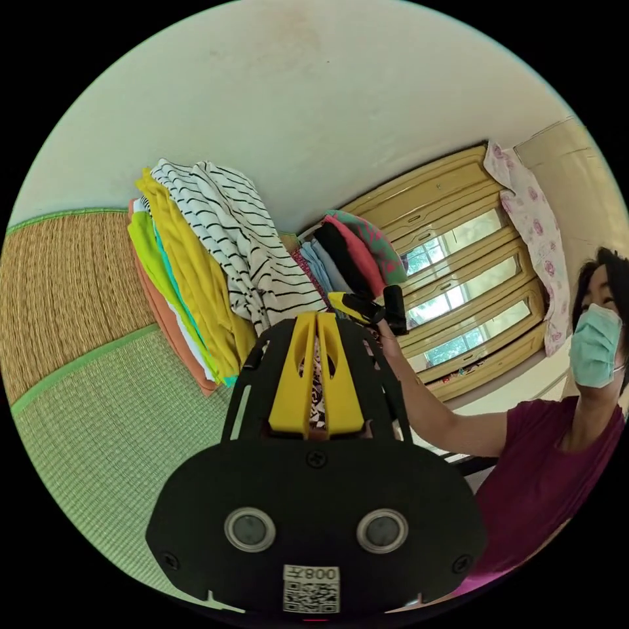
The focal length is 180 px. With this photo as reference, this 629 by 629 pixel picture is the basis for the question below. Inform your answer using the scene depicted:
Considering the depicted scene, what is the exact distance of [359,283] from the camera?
1.964 feet

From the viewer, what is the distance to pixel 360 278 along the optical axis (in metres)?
0.594

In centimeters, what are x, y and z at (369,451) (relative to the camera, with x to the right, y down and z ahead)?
(1.7, 4.1, 4.8)

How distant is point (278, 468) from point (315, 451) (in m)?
0.013

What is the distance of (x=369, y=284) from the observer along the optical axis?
59.4cm

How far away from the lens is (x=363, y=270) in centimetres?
58.4

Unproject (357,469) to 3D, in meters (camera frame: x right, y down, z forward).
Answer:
(0.012, 0.045, 0.044)

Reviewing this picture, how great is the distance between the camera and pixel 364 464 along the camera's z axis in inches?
1.76

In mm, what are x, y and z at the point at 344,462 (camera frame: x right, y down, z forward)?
(9, 43, 46)

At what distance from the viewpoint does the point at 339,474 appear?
0.043 metres

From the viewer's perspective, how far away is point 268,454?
47 millimetres

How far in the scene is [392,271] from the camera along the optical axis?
0.576 metres

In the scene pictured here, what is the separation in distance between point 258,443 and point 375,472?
0.123ft

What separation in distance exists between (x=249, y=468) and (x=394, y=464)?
0.045 meters

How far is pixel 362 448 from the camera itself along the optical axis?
49mm

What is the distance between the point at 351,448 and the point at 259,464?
0.095 ft
